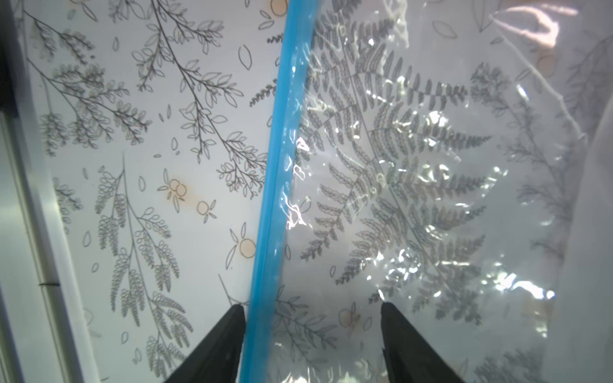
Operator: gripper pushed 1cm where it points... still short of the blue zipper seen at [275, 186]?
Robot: yes
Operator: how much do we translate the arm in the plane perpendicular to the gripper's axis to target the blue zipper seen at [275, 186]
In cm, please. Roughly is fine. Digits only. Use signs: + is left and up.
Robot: +2, +4
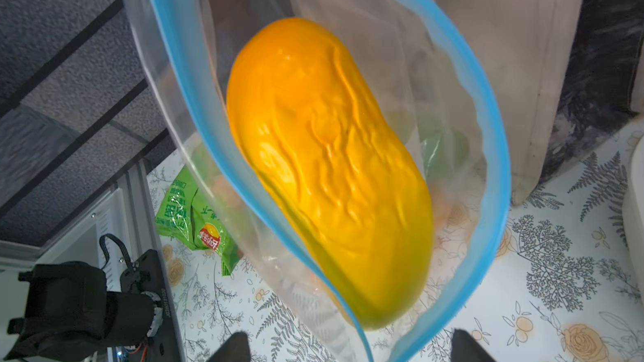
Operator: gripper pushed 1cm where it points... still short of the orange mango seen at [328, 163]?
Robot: yes
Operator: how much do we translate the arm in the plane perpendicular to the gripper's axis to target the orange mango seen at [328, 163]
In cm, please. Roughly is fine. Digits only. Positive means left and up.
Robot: +1, +5
